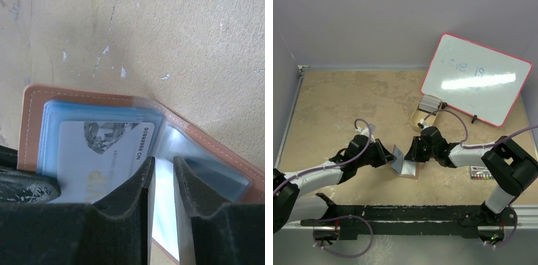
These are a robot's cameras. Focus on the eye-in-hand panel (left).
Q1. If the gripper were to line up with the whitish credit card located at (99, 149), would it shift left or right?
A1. I'm going with left.

